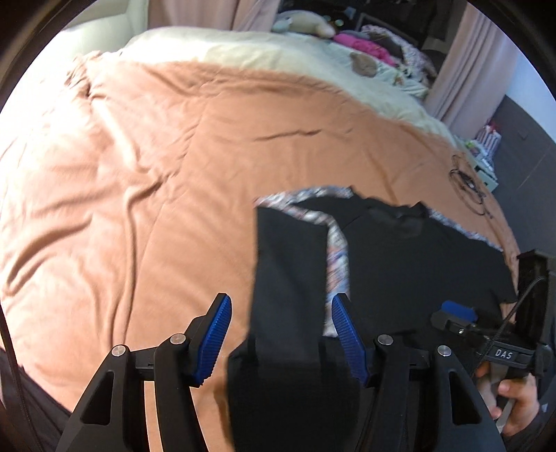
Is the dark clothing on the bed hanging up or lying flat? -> It is lying spread out on the bed.
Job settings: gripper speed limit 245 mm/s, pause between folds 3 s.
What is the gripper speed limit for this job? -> The gripper speed limit is 245 mm/s.
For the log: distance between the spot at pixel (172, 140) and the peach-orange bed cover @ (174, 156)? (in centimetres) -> 5.8
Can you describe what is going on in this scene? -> Dark clothing with patterned trim is laid out on a bed with a peach-orange cover. Black gripper fingers with blue tips reach in from the bottom, and a person's hand is near a black device at the right. More fabric items and other things are piled at the far end of the bed.
